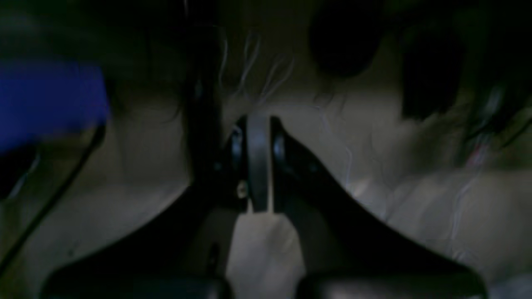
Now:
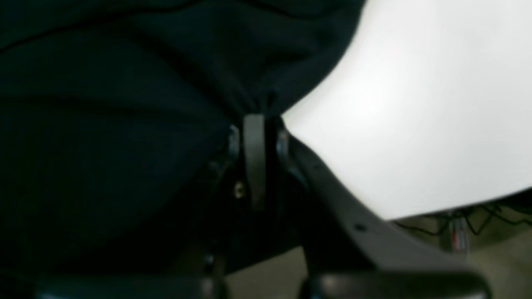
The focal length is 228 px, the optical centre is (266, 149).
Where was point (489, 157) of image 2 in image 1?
out of view
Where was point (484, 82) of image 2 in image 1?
out of view
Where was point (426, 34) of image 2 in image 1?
out of view
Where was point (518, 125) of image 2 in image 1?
out of view
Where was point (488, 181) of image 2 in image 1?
out of view
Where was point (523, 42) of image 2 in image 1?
out of view
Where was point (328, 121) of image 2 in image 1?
out of view
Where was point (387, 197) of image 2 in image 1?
out of view
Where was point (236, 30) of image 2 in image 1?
out of view
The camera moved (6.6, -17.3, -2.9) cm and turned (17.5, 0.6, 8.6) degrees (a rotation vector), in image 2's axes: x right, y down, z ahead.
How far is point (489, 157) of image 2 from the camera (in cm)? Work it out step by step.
In image 1: out of view, so can't triangulate
Estimated depth ≈ 13.5 cm
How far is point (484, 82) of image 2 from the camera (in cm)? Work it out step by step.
In image 1: out of view, so can't triangulate
Estimated depth ≈ 13.5 cm
